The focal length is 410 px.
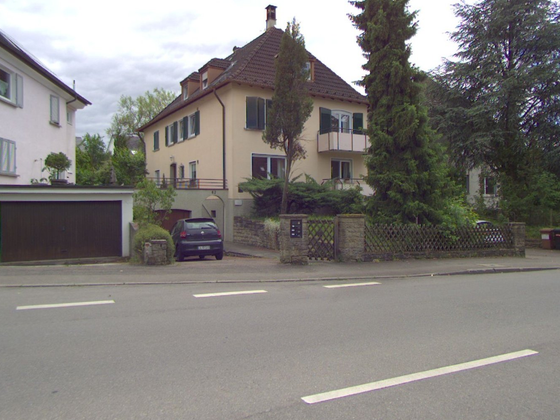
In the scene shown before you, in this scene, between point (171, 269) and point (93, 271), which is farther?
point (171, 269)

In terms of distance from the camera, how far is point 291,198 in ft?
70.7

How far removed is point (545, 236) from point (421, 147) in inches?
380

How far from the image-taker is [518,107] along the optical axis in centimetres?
2562

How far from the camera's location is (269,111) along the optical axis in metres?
18.0

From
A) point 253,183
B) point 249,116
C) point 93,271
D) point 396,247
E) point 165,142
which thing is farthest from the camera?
point 165,142

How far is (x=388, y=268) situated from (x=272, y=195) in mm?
10184

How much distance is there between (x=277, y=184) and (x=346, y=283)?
429 inches

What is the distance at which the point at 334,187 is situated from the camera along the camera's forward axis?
70.1 ft

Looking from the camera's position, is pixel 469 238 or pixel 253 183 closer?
pixel 469 238

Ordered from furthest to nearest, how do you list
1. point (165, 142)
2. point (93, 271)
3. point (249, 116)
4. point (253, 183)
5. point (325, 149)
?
point (165, 142), point (325, 149), point (249, 116), point (253, 183), point (93, 271)

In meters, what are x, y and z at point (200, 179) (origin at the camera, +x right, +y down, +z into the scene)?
(-4.55, -1.71, 23.49)

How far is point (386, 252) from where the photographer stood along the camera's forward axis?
43.4ft

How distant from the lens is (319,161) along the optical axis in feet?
78.8

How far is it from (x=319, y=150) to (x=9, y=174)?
1558 centimetres

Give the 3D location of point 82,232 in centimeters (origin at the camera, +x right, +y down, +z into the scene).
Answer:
(-748, 83, 1512)

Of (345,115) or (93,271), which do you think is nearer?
(93,271)

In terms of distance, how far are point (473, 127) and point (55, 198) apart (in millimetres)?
26621

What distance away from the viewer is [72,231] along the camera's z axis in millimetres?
14995

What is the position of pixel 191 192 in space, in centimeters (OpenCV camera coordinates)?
(-434, -81, 1997)

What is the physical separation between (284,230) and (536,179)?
17.2 m

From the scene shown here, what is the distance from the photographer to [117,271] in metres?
9.38

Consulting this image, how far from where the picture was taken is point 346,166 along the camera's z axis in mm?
25545
